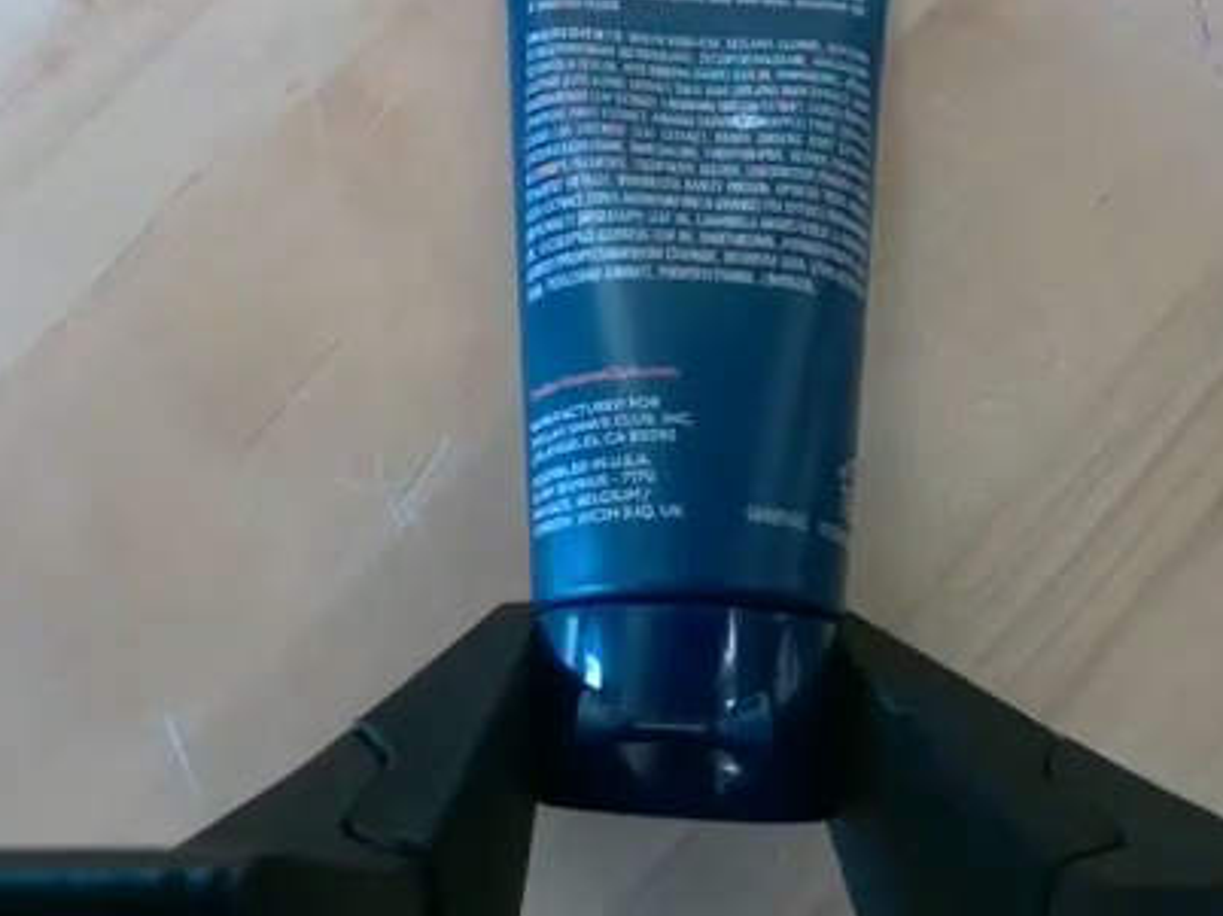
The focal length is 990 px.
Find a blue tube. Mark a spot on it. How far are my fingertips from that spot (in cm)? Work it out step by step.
Where the fingertips would meet: at (676, 671), depth ≈ 11.0 cm
Blue tube: at (695, 50), depth ≈ 9.8 cm
Forward = object depth − fingertip depth = 9.8 − 11.0 = -1.2 cm
Right of the fingertips ≈ 0.1 cm
Down from the fingertips ≈ -6.4 cm
Straight-line distance = √(forward² + right² + down²) = √((-1.2)² + 0.1² + (-6.4)²) = 6.5 cm
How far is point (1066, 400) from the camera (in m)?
0.115
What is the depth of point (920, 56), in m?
0.117
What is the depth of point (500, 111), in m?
0.114
